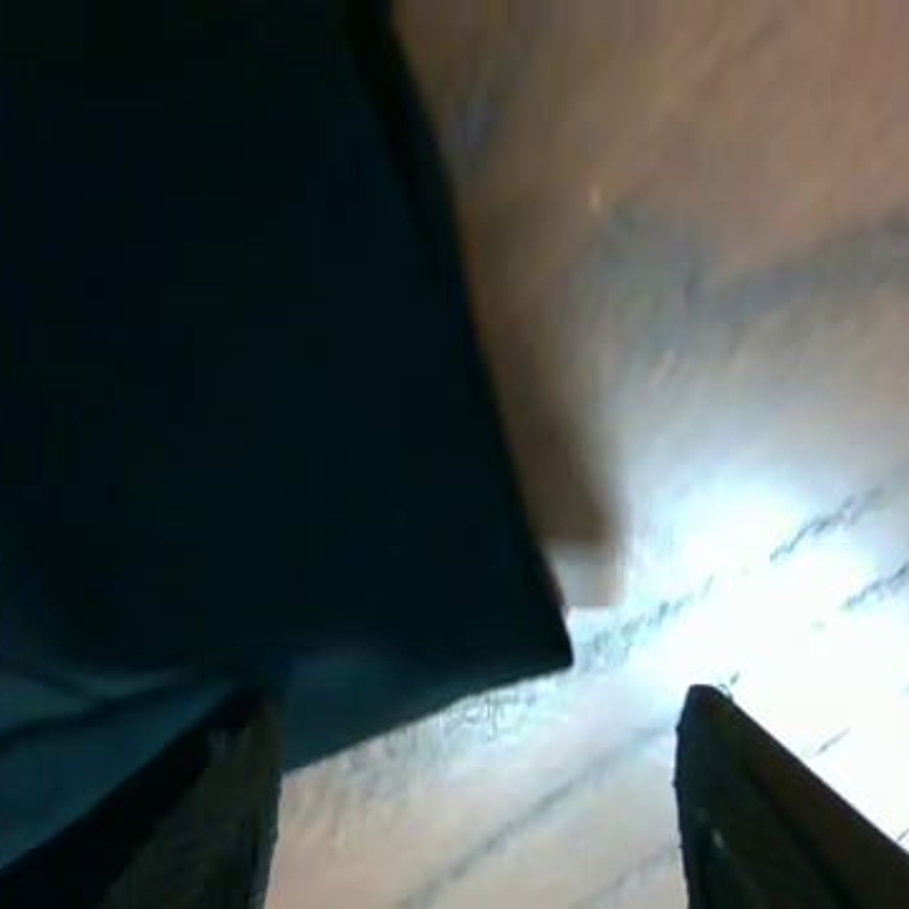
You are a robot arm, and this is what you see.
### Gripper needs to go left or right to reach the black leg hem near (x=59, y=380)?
left

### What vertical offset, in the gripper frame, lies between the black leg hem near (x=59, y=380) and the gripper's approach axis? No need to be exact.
0.04 m up

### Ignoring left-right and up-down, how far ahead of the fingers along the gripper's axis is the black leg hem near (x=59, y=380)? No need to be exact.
0.02 m

